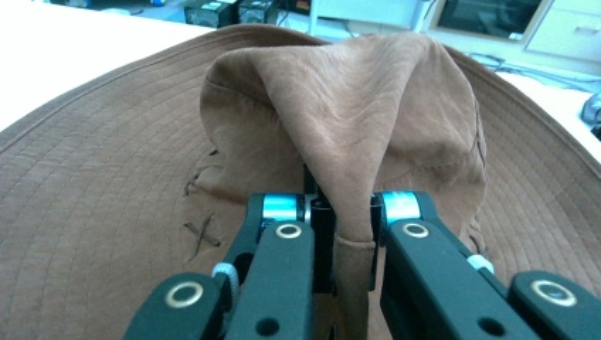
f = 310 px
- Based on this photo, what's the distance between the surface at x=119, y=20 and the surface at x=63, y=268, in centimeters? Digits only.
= 40.6
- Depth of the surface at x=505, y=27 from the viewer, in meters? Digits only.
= 2.367
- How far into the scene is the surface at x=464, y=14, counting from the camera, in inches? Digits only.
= 93.7
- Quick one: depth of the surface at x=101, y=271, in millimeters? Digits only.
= 153
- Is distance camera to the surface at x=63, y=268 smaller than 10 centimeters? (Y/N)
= N.
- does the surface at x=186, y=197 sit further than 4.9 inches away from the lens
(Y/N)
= Y.
